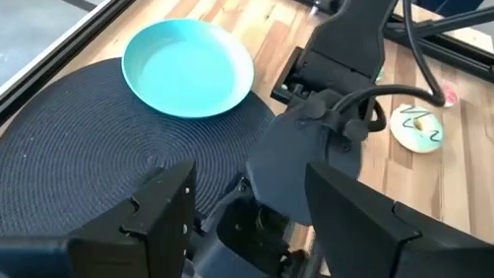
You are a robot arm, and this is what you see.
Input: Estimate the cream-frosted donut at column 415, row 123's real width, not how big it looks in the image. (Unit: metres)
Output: 0.082 m.
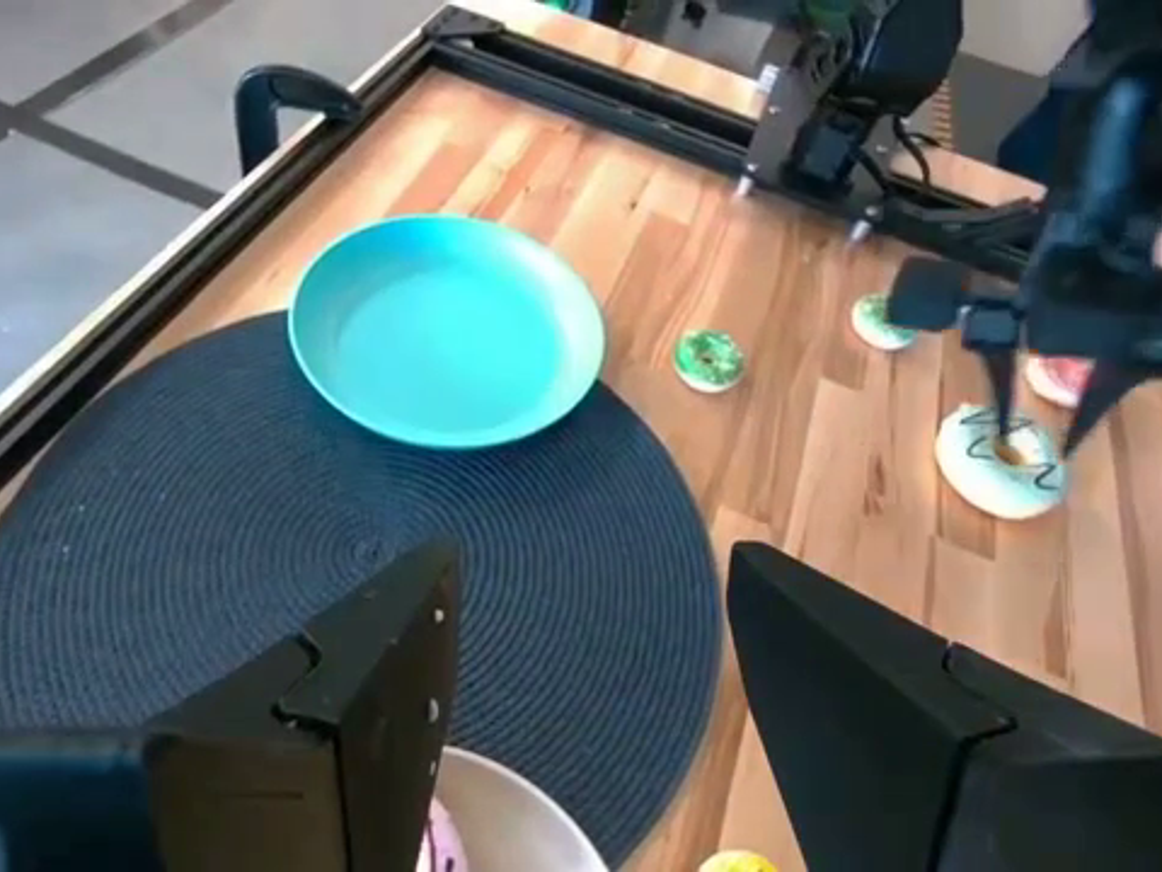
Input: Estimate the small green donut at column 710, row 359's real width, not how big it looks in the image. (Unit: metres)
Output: 0.052 m.
